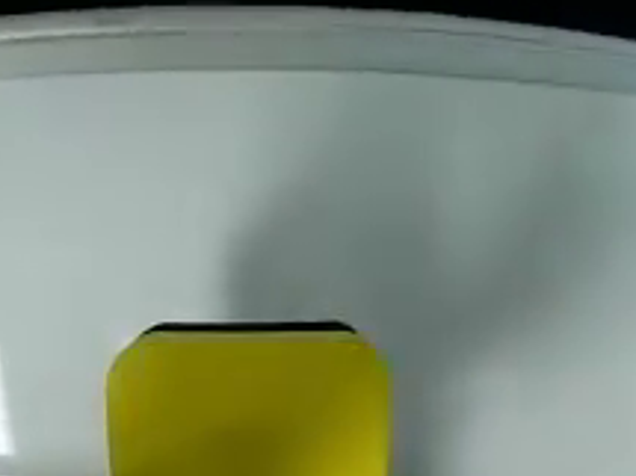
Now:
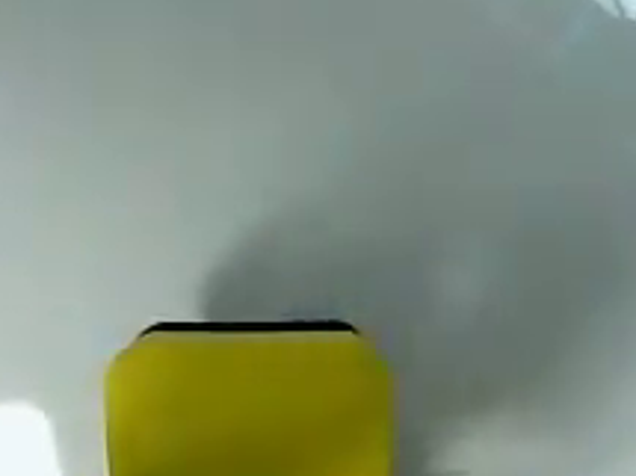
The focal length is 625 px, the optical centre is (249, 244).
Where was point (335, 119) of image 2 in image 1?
[248, 278]
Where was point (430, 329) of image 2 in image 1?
hidden
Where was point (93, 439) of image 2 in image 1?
out of view
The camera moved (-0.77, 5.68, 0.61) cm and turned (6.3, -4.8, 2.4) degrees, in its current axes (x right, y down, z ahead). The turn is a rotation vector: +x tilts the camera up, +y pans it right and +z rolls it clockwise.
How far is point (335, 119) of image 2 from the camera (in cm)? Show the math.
In image 1: (248, 278)
Lens distortion: small
With the camera's turn undone = (248, 278) rotated by (-6.3, 4.8, -2.4) degrees = (304, 347)
Disparity in y = 347 - 119 = 228 px
Pixels from centre = 347 - 244 = 103 px
Depth = (focal length * move down - pixels from centre * move ahead) / disparity = (625 * 5.68 - 103 * 0.61) / 228 = (3550 - 62.83) / 228 = 3487.17 / 228 = 15.3 cm
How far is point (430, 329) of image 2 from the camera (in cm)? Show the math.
In image 1: hidden, so can't triangulate
Depth by eye ≈ 15.1 cm
